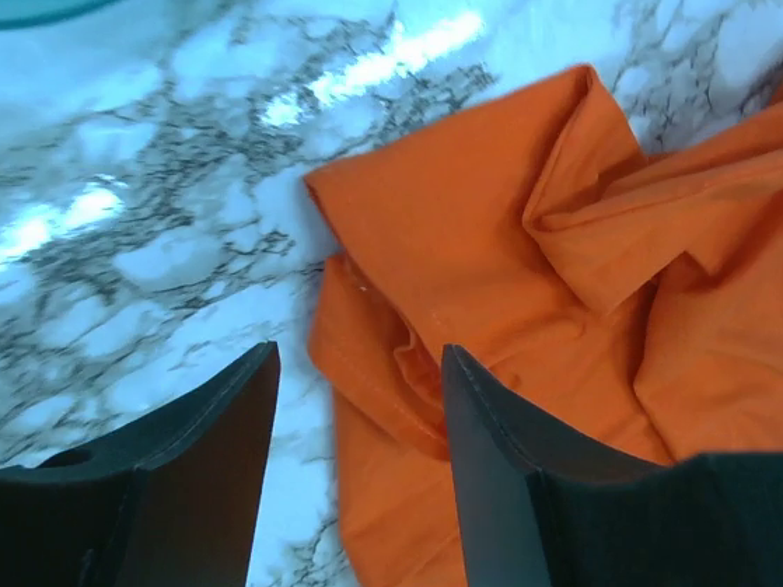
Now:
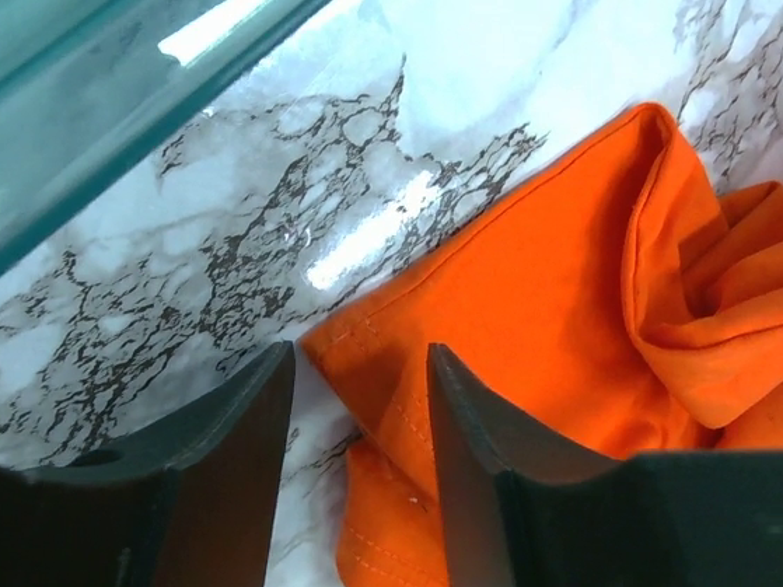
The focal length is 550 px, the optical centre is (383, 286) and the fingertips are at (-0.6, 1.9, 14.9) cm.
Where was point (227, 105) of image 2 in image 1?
[276, 11]
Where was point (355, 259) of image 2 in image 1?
[347, 130]
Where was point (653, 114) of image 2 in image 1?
[585, 72]
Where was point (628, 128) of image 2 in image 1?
[565, 79]
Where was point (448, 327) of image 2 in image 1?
[411, 192]
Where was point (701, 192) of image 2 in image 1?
[622, 137]
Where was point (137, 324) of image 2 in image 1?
[200, 136]
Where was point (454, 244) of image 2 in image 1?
[420, 134]
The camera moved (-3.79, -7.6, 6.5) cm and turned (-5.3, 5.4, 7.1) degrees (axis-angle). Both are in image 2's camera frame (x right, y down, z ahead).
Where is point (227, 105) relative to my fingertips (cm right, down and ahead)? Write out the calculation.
Same point in image 1: (276, 11)
Lens distortion: small
With the camera's turn undone = (276, 11) rotated by (5.3, -5.4, -7.1) degrees = (174, -44)
Parallax in y = -44 − 105 = -149 px
Pixels from centre = -44 − 286 = -330 px
Depth = (focal length × move down − pixels from centre × move ahead) ÷ parallax = (550 × (-7.6) − (-330) × 6.5) ÷ (-149) = (-4180 − (-2145)) ÷ (-149) = -2035 ÷ (-149) = 13.7 cm
Right of the camera = (x − centre x) × depth ÷ focal length = (227 − 383) × 13.7 ÷ 550 = -3.9 cm
Down from the camera = (y − centre y) × depth ÷ focal length = (105 − 286) × 13.7 ÷ 550 = -4.5 cm
Offset = (right, down, depth) − fingertips = (-3.9, -4.5, 13.7) − (-0.6, 1.9, 14.9) = (-3.3, -6.4, -1.2) cm
Between the fingers? no
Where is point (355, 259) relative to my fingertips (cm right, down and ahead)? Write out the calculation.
Same point in image 1: (347, 130)
Lens distortion: small
With the camera's turn undone = (347, 130) rotated by (5.3, -5.4, -7.1) degrees = (269, 80)
Parallax in y = 80 − 259 = -179 px
Pixels from centre = 80 − 286 = -206 px
Depth = (focal length × move down − pixels from centre × move ahead) ÷ parallax = (550 × (-7.6) − (-206) × 6.5) ÷ (-179) = (-4180 − (-1339)) ÷ (-179) = -2841 ÷ (-179) = 15.9 cm
Right of the camera = (x − centre x) × depth ÷ focal length = (355 − 383) × 15.9 ÷ 550 = -0.8 cm
Down from the camera = (y − centre y) × depth ÷ focal length = (259 − 286) × 15.9 ÷ 550 = -0.8 cm
Offset = (right, down, depth) − fingertips = (-0.8, -0.8, 15.9) − (-0.6, 1.9, 14.9) = (-0.2, -2.7, 1.0) cm
Between the fingers? no
